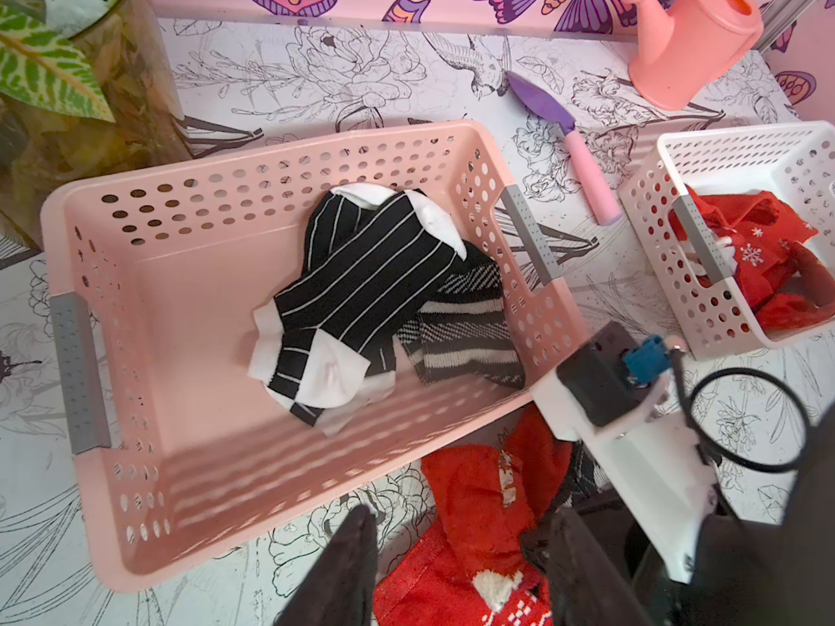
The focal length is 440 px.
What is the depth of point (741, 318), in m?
0.375
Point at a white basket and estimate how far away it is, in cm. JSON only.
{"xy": [791, 159], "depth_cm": 56.6}
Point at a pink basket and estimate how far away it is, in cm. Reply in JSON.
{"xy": [172, 246], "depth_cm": 32.7}
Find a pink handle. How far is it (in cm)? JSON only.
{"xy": [605, 208], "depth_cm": 45.5}
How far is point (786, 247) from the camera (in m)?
0.502
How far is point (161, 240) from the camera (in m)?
0.317
